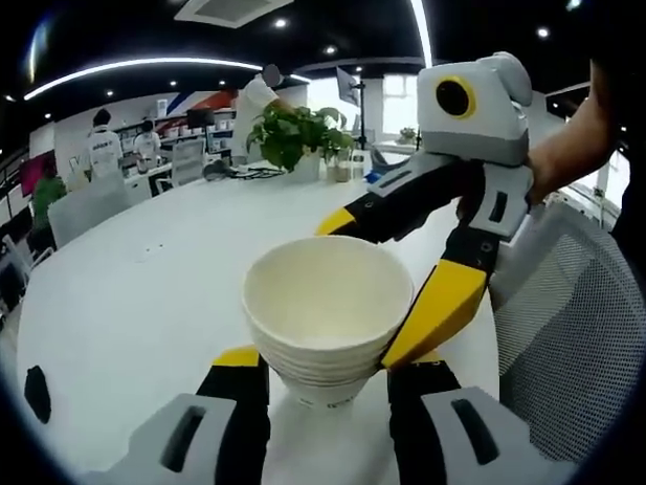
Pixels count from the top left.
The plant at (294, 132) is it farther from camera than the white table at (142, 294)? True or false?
true
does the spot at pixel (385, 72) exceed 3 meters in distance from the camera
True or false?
true
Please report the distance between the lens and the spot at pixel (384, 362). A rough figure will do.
0.07 meters
